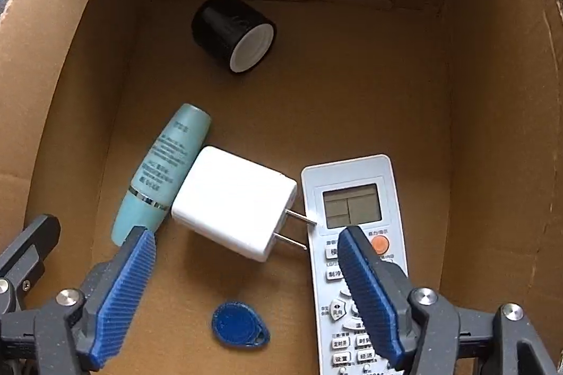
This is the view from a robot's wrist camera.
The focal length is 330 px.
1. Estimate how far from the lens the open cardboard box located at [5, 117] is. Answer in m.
0.110m
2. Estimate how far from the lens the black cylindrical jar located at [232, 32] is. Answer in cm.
16.7cm
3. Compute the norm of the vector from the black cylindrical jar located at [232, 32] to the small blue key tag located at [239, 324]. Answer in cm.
15.8cm
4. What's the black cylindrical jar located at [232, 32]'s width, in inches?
1.9in
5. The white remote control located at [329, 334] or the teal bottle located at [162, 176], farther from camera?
The teal bottle
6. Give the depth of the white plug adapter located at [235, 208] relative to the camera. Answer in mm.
150mm
